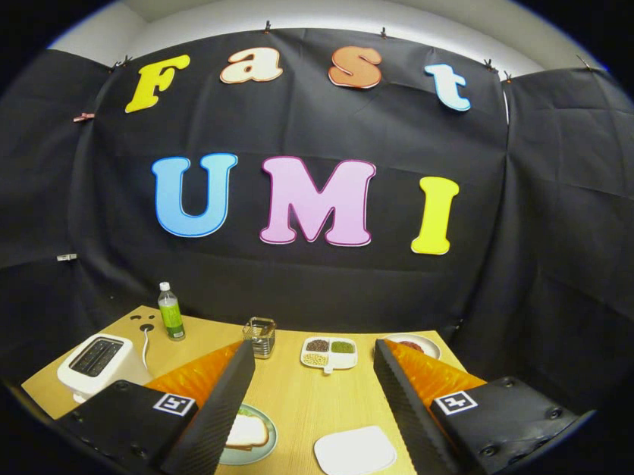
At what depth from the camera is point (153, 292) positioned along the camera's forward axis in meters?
0.838

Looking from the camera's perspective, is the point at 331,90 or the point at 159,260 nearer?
the point at 331,90

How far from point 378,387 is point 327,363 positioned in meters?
0.158

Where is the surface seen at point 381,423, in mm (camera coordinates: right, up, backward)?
(133, -442, -362)

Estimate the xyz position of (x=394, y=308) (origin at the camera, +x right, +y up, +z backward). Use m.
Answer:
(0.283, -0.296, -0.840)

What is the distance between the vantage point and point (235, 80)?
728 mm

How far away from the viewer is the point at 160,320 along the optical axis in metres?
0.741

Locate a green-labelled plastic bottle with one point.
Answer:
(171, 311)

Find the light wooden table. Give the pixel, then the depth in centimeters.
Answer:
[297, 402], 43.7 centimeters

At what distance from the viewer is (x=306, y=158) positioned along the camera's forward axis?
2.525 ft

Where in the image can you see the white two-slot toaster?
(94,365)

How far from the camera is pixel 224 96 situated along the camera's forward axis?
0.735 m

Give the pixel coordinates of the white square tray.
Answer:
(355, 451)

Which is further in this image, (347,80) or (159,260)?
(159,260)

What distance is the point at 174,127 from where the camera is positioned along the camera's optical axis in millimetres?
743

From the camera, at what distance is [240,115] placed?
74.6cm

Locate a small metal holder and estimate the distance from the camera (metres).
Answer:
(261, 337), 0.615 metres

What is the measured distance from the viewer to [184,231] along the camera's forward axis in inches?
31.19

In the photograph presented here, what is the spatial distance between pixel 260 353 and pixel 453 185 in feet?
2.960

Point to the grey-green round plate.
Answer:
(263,453)

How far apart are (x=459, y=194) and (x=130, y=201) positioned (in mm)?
1264

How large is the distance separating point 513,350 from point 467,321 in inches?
10.89
